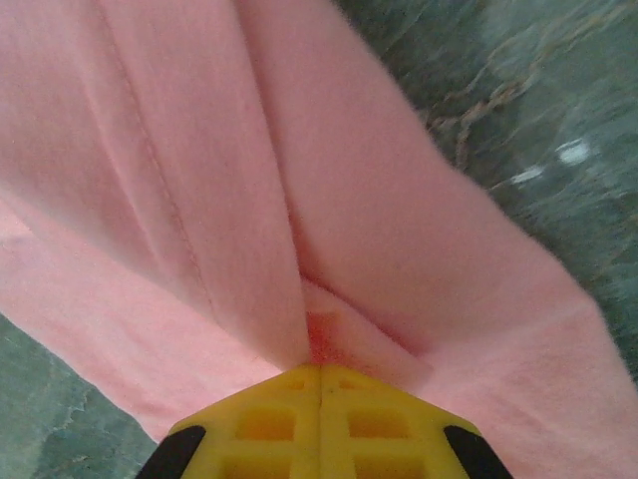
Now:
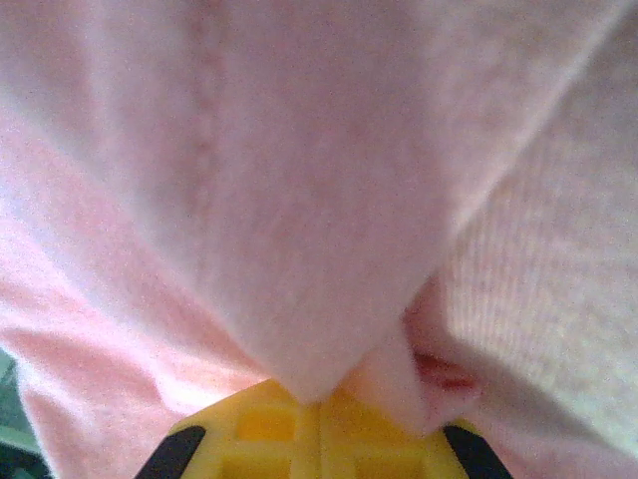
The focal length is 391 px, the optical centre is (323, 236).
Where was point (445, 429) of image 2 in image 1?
on the gripper
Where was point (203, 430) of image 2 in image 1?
on the gripper
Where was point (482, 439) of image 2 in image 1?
on the gripper
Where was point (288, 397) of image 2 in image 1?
moved
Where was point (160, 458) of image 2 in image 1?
on the gripper
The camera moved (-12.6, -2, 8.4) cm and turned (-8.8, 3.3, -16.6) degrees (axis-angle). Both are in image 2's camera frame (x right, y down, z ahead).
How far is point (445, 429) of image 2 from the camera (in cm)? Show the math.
Match in image 1: it moves with the camera, so can't triangulate
Depth ~ 6.3 cm
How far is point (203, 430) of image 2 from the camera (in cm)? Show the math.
Match in image 1: it moves with the camera, so can't triangulate
Depth ~ 6.3 cm
